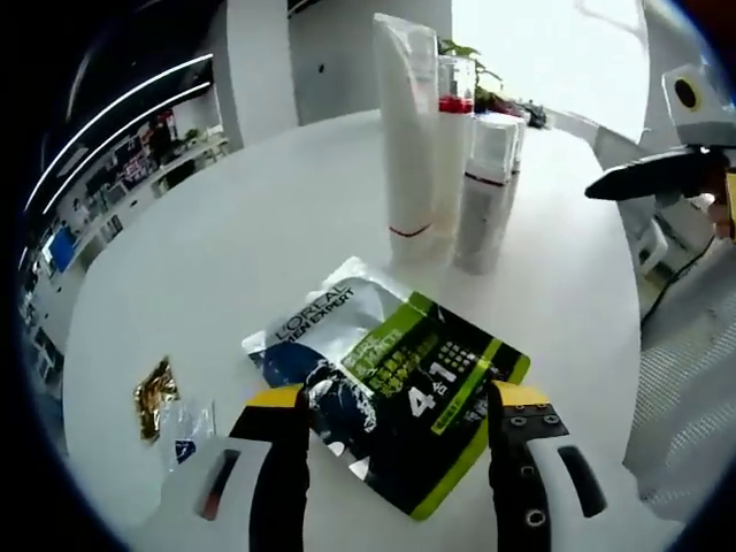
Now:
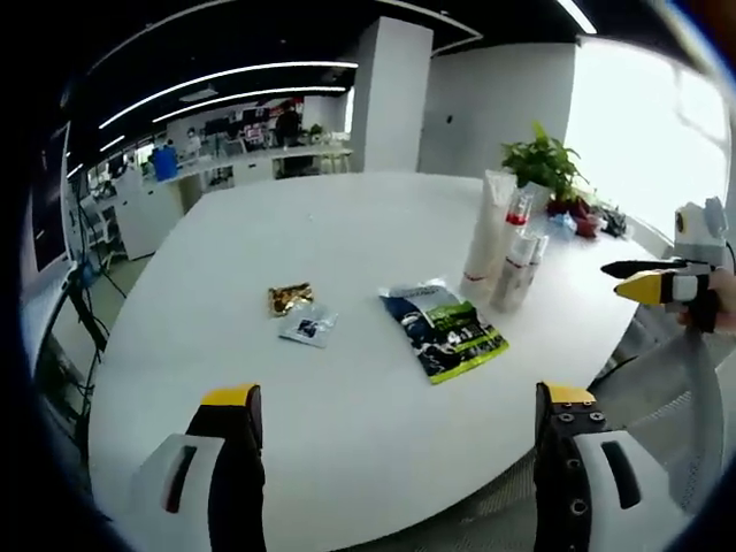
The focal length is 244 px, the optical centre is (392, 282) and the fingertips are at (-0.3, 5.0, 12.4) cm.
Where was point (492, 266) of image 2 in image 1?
[439, 199]
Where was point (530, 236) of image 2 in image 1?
[500, 123]
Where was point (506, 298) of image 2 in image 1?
[484, 248]
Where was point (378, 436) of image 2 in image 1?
out of view
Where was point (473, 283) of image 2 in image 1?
[410, 240]
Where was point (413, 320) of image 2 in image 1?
[325, 390]
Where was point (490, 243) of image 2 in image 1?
[422, 156]
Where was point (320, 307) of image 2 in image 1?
[188, 407]
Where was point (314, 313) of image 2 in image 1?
[183, 423]
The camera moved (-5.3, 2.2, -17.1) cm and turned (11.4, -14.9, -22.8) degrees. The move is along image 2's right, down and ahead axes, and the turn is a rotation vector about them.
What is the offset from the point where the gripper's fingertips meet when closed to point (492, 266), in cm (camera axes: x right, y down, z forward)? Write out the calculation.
Same point in image 1: (439, 199)
Lens distortion: too large to triangulate
Depth ≈ 33.6 cm
Right of the camera ≈ 14.7 cm
Down from the camera ≈ -2.5 cm
Offset = (right, down, depth) - fingertips = (14.7, -2.5, 33.6) - (-0.3, 5.0, 12.4) = (15.0, -7.5, 21.2) cm
Is that point where the fingertips would close? no
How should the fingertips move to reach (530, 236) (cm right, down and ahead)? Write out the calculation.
Same point in image 1: (500, 123)
Lens distortion: significant, but it mostly cancels in the depth
Corrected for the turn = (500, 123) rotated by (-11.4, 14.9, 22.8) degrees = (624, 231)
Parallax in x = 624 - 530 = 94 px
Pixels from centre = 624 - 392 = 232 px
Depth = (focal length × move right - pixels from centre × move ahead) / parallax = (244 × (-5.3) - 232 × (-17.1)) / 94 = (-1293.2 - (-3967.2)) / 94 = 2674 / 94 = 28.4 cm
Right of the camera ≈ 18.4 cm
Down from the camera ≈ -6.3 cm
Offset = (right, down, depth) - fingertips = (18.4, -6.3, 28.4) - (-0.3, 5.0, 12.4) = (18.7, -11.3, 16.0) cm
Is that point where the fingertips would close? no
